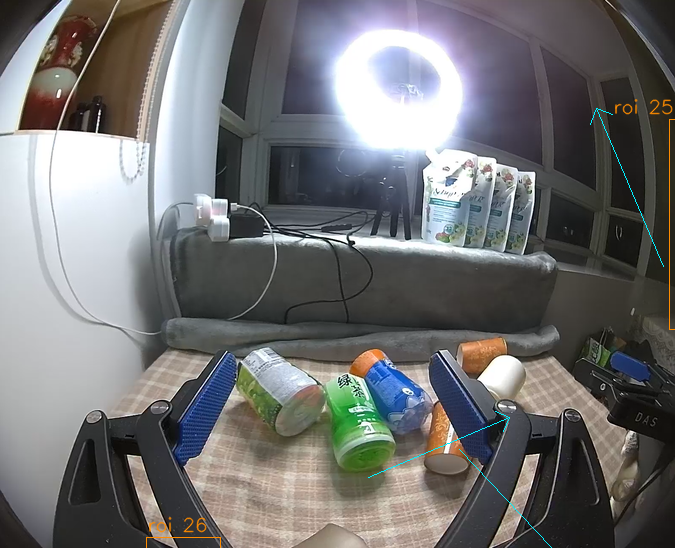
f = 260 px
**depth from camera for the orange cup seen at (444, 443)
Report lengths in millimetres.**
211

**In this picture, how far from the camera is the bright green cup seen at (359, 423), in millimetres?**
235

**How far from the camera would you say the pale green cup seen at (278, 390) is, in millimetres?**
253

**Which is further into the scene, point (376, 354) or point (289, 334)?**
point (289, 334)

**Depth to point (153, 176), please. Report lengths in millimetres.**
379

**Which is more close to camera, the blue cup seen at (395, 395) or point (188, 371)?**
blue cup seen at (395, 395)

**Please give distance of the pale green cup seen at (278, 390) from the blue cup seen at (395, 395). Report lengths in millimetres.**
137

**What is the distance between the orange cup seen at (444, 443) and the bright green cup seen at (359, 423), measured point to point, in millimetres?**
94

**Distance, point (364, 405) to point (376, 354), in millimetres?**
99

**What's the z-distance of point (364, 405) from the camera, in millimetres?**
262

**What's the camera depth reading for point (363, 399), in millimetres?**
275

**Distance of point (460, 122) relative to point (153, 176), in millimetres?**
1284

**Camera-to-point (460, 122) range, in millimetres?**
1029

